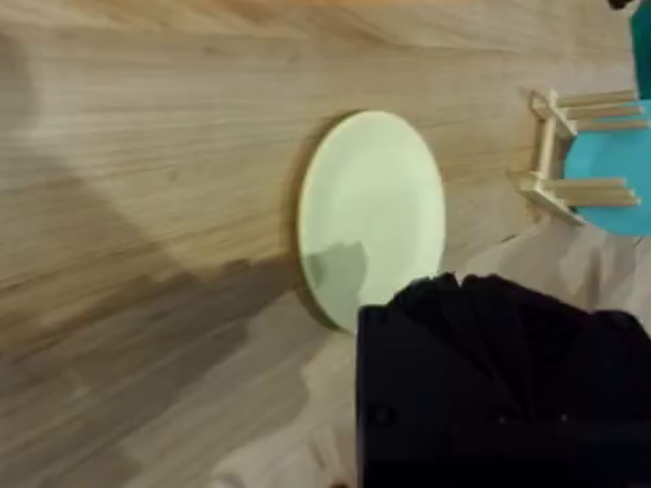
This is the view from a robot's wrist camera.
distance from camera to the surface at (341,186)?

Roughly 239 mm

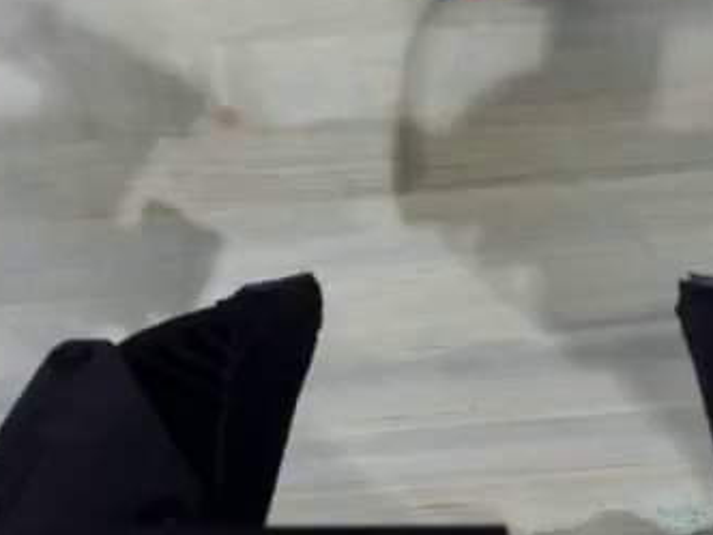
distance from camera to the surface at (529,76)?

Roughly 424 mm

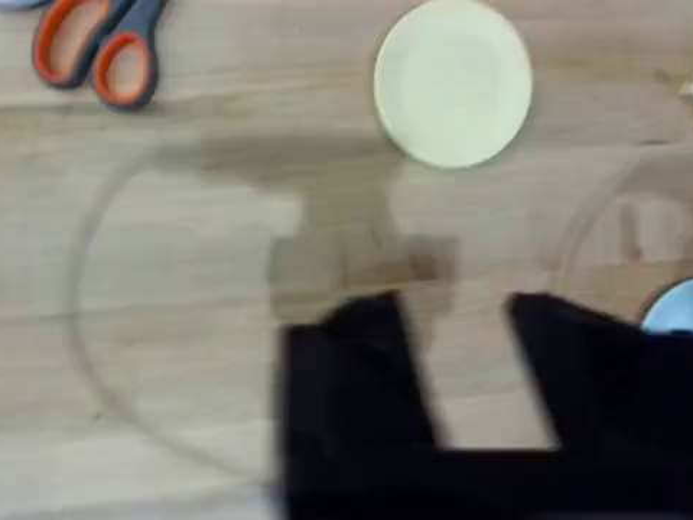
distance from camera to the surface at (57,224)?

Roughly 353 mm

